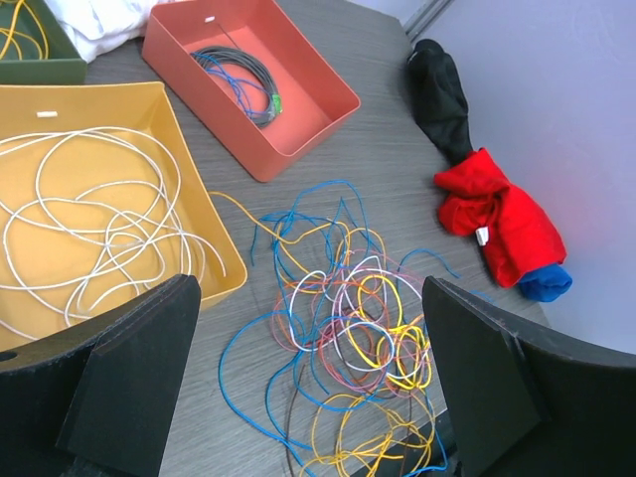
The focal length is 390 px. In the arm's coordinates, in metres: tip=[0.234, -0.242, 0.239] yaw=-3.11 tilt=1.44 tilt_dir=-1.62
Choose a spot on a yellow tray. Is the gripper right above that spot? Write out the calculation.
Yellow tray: at (47, 257)
Where the gripper would land: (165, 384)
Error right in the image ≈ -0.106 m
Error up in the image ≈ 0.081 m
Image right, in the arm's axes = (cos(yaw), sin(yaw)) = (cos(-3.11), sin(-3.11)) = (-1.000, -0.032)
Image up, in the arm's axes = (-sin(yaw), cos(yaw)) = (0.032, -1.000)
Move = error right × image right + error up × image up = -0.106 × (-1.000, -0.032) + 0.081 × (0.032, -1.000) = (0.109, -0.078) m
Goal = tip + move = (0.234, -0.242) + (0.109, -0.078) = (0.343, -0.320) m
Distance to move = √(0.109² + (-0.078)²) = 0.134 m
Lined up (within 0.02 m)? 0.134 ≥ 0.02, so no
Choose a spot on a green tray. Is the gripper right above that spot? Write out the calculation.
Green tray: at (65, 67)
Where the gripper would land: (165, 384)
Error right in the image ≈ -0.135 m
Error up in the image ≈ 0.213 m
Image right, in the arm's axes = (cos(yaw), sin(yaw)) = (cos(-3.11), sin(-3.11)) = (-1.000, -0.032)
Image up, in the arm's axes = (-sin(yaw), cos(yaw)) = (0.032, -1.000)
Move = error right × image right + error up × image up = -0.135 × (-1.000, -0.032) + 0.213 × (0.032, -1.000) = (0.142, -0.209) m
Goal = tip + move = (0.234, -0.242) + (0.142, -0.209) = (0.376, -0.451) m
Distance to move = √(0.142² + (-0.209)²) = 0.253 m
Lined up (within 0.02 m)? 0.253 ≥ 0.02, so no
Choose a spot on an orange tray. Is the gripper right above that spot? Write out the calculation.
Orange tray: at (319, 101)
Where the gripper would land: (165, 384)
Error right in the image ≈ 0.130 m
Error up in the image ≈ 0.386 m
Image right, in the arm's axes = (cos(yaw), sin(yaw)) = (cos(-3.11), sin(-3.11)) = (-1.000, -0.032)
Image up, in the arm's axes = (-sin(yaw), cos(yaw)) = (0.032, -1.000)
Move = error right × image right + error up × image up = 0.130 × (-1.000, -0.032) + 0.386 × (0.032, -1.000) = (-0.118, -0.390) m
Goal = tip + move = (0.234, -0.242) + (-0.118, -0.390) = (0.116, -0.632) m
Distance to move = √((-0.118)² + (-0.390)²) = 0.407 m
Lined up (within 0.02 m)? 0.407 ≥ 0.02, so no
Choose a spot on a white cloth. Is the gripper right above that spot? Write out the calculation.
White cloth: at (97, 25)
Where the gripper would land: (165, 384)
Error right in the image ≈ -0.133 m
Error up in the image ≈ 0.303 m
Image right, in the arm's axes = (cos(yaw), sin(yaw)) = (cos(-3.11), sin(-3.11)) = (-1.000, -0.032)
Image up, in the arm's axes = (-sin(yaw), cos(yaw)) = (0.032, -1.000)
Move = error right × image right + error up × image up = -0.133 × (-1.000, -0.032) + 0.303 × (0.032, -1.000) = (0.143, -0.299) m
Goal = tip + move = (0.234, -0.242) + (0.143, -0.299) = (0.377, -0.541) m
Distance to move = √(0.143² + (-0.299)²) = 0.331 m
Lined up (within 0.02 m)? 0.331 ≥ 0.02, so no
